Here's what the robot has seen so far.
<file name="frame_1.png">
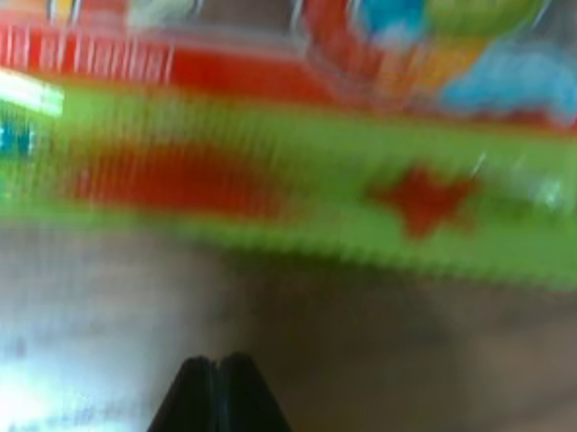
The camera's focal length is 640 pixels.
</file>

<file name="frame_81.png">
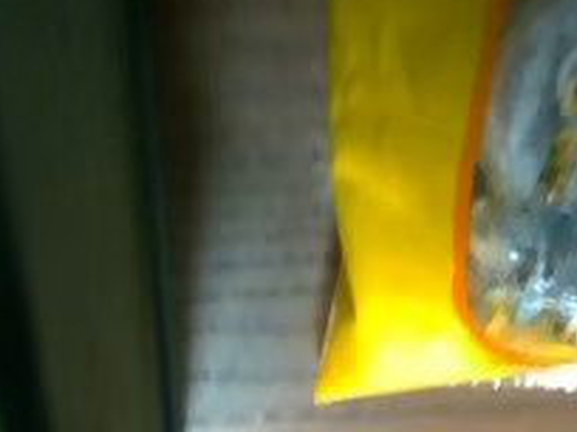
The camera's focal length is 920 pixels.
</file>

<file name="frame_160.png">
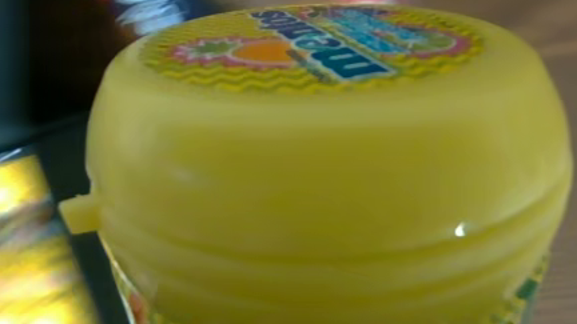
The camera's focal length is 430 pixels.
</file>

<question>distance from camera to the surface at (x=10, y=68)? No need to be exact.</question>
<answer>Approx. 0.17 metres</answer>
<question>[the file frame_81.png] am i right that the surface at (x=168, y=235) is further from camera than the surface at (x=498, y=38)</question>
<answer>Yes</answer>
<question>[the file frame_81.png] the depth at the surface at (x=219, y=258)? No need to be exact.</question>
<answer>Approx. 0.13 metres</answer>
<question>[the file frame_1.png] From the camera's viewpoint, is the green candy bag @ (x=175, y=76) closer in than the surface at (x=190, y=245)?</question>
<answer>Yes</answer>
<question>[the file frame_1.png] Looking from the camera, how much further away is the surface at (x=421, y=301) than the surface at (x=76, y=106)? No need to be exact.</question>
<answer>Approx. 0.03 metres</answer>
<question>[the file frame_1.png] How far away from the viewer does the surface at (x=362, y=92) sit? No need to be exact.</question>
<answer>Approx. 0.10 metres</answer>
